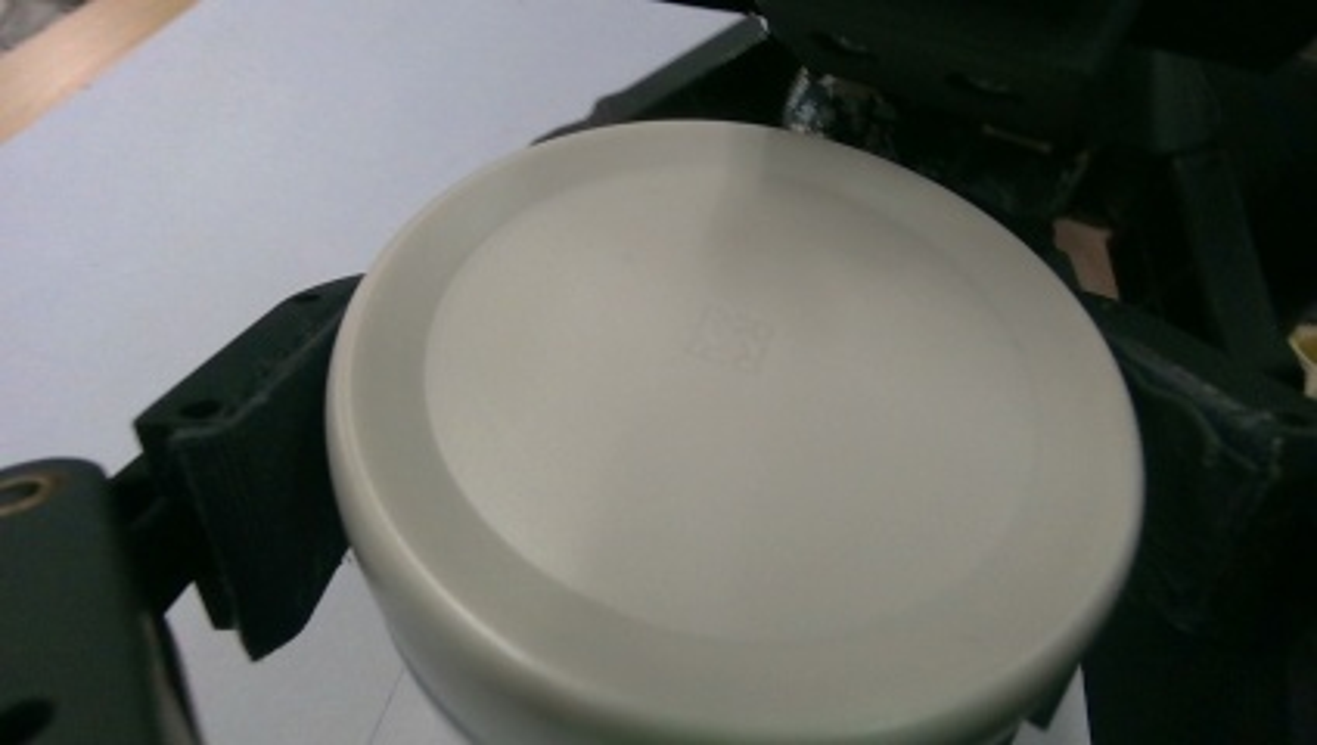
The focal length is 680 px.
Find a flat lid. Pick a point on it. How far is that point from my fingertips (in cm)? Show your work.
Where the fingertips would meet: pixel (688, 343), depth ≈ 10.8 cm
Flat lid: pixel (731, 420), depth ≈ 7.2 cm
Ahead = object depth - fingertip depth = 7.2 - 10.8 = -3.6 cm
Right of the fingertips ≈ 0.3 cm
Down from the fingertips ≈ 1.0 cm
Straight-line distance = sqrt(ahead^2 + right^2 + down^2) = sqrt((-3.6)^2 + 0.3^2 + 1.0^2) = 3.7 cm
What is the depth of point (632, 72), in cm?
39.0
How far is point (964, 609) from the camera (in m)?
0.061
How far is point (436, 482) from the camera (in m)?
0.066
